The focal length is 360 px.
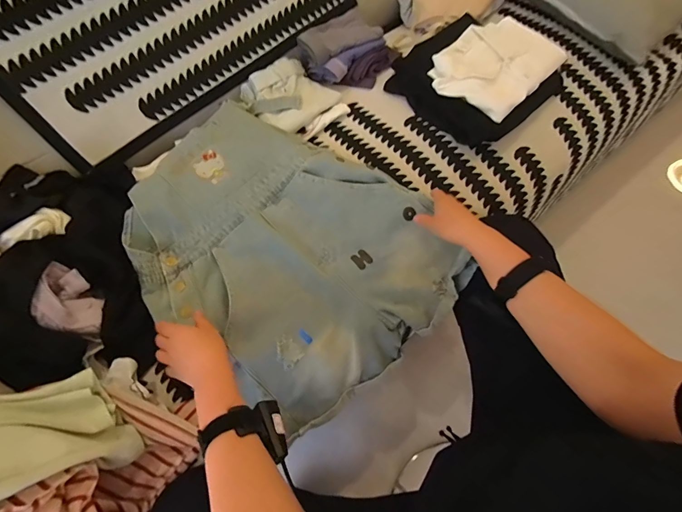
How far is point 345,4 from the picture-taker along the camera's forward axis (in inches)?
31.89

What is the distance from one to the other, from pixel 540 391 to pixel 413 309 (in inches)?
8.36

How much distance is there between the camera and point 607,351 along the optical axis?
365 mm

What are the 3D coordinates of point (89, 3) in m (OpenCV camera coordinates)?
(-0.412, -0.413, 0.594)

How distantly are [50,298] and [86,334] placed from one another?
2.74 inches

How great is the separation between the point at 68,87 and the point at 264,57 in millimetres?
367

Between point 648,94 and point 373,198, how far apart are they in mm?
724

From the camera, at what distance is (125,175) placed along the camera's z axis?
645 millimetres

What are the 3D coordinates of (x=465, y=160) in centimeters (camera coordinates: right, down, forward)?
(23.7, -18.3, 69.4)

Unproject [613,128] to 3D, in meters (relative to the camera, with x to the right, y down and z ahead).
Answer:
(0.606, -0.282, 0.806)

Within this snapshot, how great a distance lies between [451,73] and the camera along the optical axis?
710mm

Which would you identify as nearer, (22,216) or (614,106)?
(22,216)

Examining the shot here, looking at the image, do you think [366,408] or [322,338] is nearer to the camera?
[322,338]

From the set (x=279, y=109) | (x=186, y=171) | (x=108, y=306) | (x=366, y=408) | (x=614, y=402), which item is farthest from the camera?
(x=366, y=408)

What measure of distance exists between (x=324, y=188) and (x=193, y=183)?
0.224m

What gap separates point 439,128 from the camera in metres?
0.722

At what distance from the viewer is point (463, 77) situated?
701 mm

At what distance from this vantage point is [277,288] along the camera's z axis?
570 millimetres

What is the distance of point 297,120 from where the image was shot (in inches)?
28.49

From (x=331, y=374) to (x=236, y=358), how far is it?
15.3 centimetres

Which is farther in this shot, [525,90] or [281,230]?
[525,90]

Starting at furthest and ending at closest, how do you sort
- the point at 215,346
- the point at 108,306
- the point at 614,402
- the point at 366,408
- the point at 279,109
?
the point at 366,408 > the point at 279,109 > the point at 108,306 > the point at 215,346 > the point at 614,402

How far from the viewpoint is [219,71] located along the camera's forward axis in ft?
2.421
